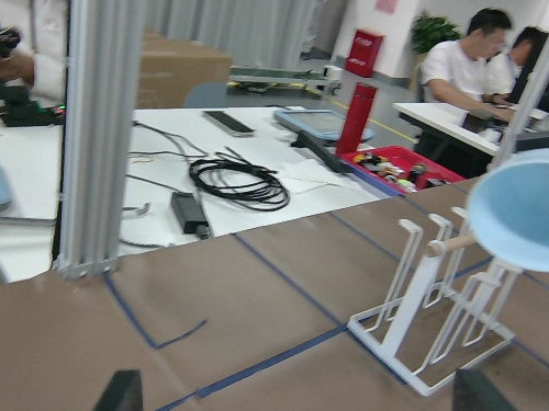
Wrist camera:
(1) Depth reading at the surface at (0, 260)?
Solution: 71.8 centimeters
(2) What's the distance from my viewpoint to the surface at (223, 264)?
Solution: 72.9 centimeters
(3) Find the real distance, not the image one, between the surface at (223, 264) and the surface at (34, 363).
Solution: 29.0 centimeters
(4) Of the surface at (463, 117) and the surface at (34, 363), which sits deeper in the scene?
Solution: the surface at (463, 117)
